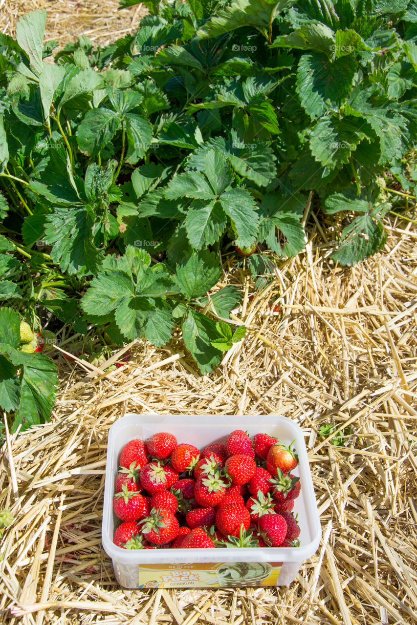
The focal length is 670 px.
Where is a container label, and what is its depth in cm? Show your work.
Position in the image: (209, 574)
Edges: (140, 577), (278, 573)
Apparent size = √((278 − 140)² + (577 − 573)²) = 138 px
True size ≈ 13.1 cm
Depth = focal length × true size / apparent size = 670 × 13.1 / 138 = 63.6 cm
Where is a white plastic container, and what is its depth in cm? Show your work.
Position in the image: (210, 558)
Edges: (105, 484), (319, 540)
Apparent size = √((319 − 105)² + (540 − 484)²) = 221 px
True size ≈ 21.2 cm
Depth = focal length × true size / apparent size = 670 × 21.2 / 221 = 64.3 cm
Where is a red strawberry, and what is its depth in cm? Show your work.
Position in the image: (160, 527)
Edges: (140, 525), (179, 528)
Apparent size = √((179 − 140)² + (528 − 525)²) = 39 px
True size ≈ 3.7 cm
Depth = focal length × true size / apparent size = 670 × 3.7 / 39 = 63.6 cm
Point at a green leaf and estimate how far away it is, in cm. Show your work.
Position in the image: (73, 240)
Edges: (60, 208), (86, 275)
Apparent size = √((86 − 60)² + (275 − 208)²) = 72 px
True size ≈ 7.8 cm
Depth = focal length × true size / apparent size = 670 × 7.8 / 72 = 72.6 cm
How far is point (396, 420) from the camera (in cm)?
79.9
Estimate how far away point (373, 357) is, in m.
0.862
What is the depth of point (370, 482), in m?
0.753
